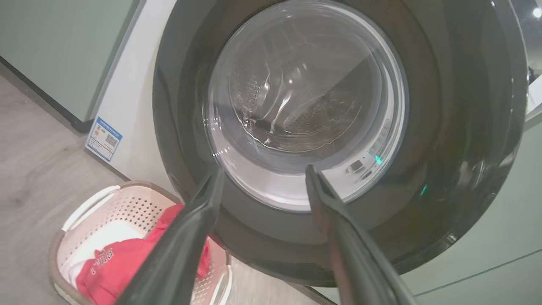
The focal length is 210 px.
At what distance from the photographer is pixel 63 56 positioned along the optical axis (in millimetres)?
403

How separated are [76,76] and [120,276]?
0.421 m

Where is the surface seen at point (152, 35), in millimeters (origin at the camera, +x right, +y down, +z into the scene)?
(-202, -216, 347)

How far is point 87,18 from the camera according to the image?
14.21 inches

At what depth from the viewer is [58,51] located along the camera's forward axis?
39.8cm

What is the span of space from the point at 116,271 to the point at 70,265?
0.313 feet

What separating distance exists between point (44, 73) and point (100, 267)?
0.436m

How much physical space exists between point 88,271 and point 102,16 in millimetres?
461

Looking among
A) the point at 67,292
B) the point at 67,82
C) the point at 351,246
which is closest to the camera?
the point at 351,246

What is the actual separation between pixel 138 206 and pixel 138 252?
109 millimetres

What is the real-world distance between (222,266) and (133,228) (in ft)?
0.749

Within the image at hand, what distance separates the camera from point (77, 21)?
1.200 ft

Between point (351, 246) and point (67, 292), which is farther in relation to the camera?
point (67, 292)

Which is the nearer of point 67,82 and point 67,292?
point 67,292

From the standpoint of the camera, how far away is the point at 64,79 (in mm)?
432

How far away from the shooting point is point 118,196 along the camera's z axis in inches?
17.76

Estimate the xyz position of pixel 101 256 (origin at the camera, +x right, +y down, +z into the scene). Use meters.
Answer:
(-0.314, 0.178, 0.372)

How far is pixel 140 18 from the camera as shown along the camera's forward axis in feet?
1.113

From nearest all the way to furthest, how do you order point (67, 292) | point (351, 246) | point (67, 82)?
point (351, 246) < point (67, 292) < point (67, 82)

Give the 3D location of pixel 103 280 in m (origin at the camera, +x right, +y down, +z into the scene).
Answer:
(-0.298, 0.213, 0.355)

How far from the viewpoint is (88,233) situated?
43.2 cm

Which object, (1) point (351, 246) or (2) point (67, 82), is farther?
(2) point (67, 82)

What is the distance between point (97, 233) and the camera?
1.460ft
